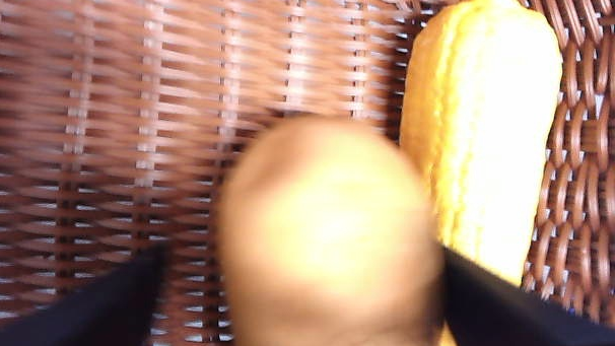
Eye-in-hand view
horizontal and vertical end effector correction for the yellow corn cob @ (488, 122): right 0.051 m, then up 0.038 m
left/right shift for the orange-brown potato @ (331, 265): right 0.007 m
